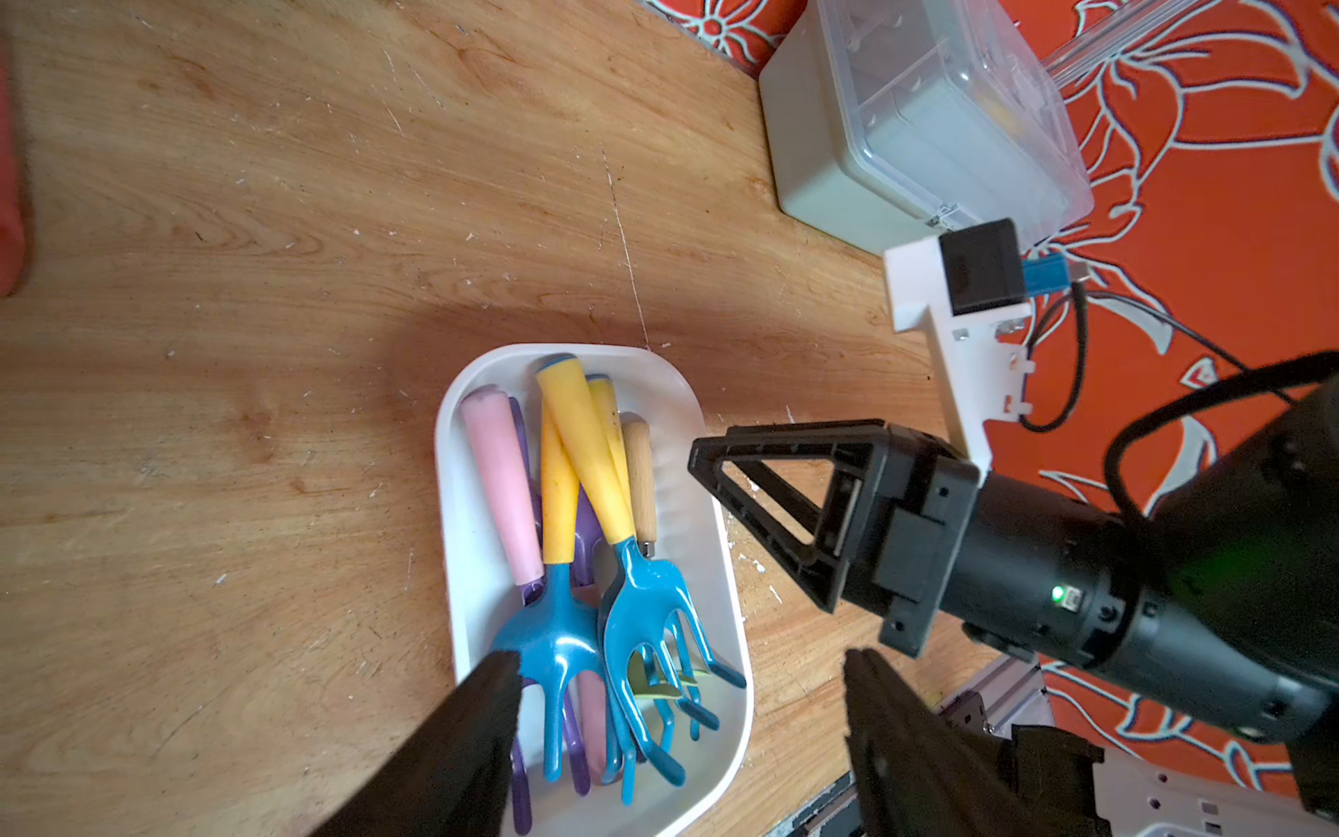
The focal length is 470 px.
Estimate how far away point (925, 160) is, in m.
0.482
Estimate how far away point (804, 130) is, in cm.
51.5
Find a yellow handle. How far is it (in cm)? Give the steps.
Position in the image: (569, 402)
Edge pixels: (552, 359), (619, 541)
Size in the image = sqrt((619 - 552)**2 + (541 - 359)**2) = 194 px
Physical size ~ 10.6 cm
Distance = focal length * physical size / size in the image = 470 * 10.6 / 194 = 25.7 cm
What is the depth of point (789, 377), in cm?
49.0
